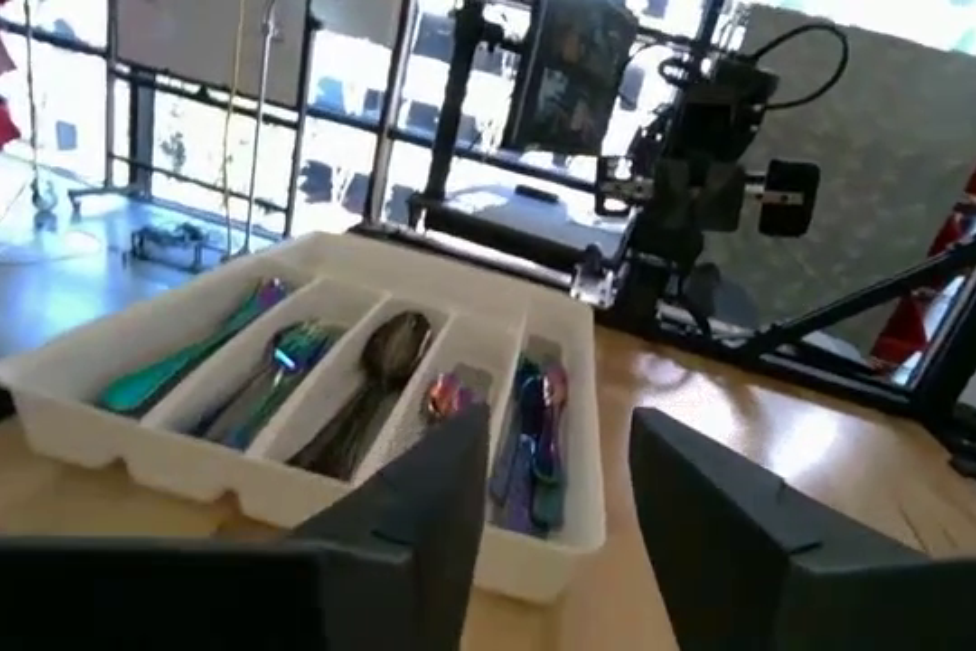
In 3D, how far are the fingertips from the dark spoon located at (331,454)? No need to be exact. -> approximately 25 centimeters
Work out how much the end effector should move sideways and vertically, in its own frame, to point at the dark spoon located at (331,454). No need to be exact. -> left 11 centimeters and down 12 centimeters
